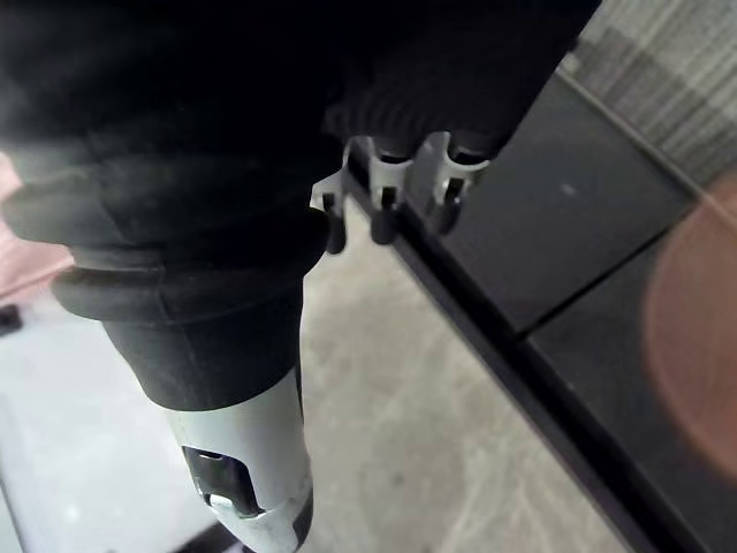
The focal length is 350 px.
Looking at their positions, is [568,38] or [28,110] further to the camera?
[568,38]

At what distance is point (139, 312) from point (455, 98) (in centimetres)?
7.2

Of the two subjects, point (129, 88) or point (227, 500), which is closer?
point (129, 88)

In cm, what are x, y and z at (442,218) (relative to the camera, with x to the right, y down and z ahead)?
(4.0, -3.7, 17.0)

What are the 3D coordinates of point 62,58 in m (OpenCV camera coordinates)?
(-0.030, -0.023, 0.034)

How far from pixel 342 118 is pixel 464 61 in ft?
0.08

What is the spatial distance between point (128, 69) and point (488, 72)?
6.2 centimetres

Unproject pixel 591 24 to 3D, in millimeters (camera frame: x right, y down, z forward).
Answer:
(348, -406, 519)

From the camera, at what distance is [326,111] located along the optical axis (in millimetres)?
61

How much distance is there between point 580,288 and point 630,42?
0.45m

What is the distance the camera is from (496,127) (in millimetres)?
84

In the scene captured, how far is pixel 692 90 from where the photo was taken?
472 mm

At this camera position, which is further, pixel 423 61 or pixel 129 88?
pixel 423 61

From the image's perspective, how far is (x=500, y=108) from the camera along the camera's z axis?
0.257ft

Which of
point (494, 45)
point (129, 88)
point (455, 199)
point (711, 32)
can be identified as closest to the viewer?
point (129, 88)

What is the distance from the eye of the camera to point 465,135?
0.10 metres

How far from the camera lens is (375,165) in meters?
0.15

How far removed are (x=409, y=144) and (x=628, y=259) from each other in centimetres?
34.3

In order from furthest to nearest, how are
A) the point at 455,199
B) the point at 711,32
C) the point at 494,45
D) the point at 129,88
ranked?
the point at 711,32
the point at 455,199
the point at 494,45
the point at 129,88

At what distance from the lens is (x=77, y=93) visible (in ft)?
0.12

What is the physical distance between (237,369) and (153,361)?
1.4 centimetres

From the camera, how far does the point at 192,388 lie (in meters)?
0.07

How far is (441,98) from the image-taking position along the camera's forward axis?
0.07 m
